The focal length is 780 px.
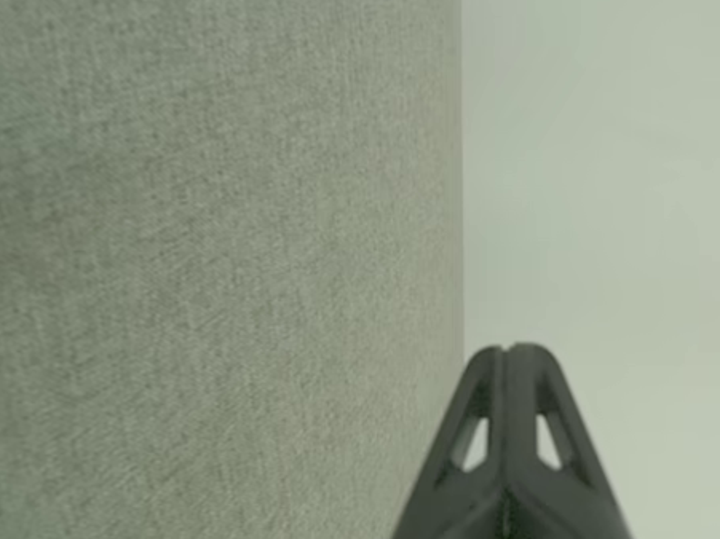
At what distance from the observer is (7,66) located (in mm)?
119

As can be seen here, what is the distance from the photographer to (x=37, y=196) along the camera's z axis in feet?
0.415

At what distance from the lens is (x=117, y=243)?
14.4 centimetres

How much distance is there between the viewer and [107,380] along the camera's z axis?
0.143 meters

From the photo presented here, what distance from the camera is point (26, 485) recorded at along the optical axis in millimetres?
127

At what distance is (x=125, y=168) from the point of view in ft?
0.473

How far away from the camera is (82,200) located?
0.135m
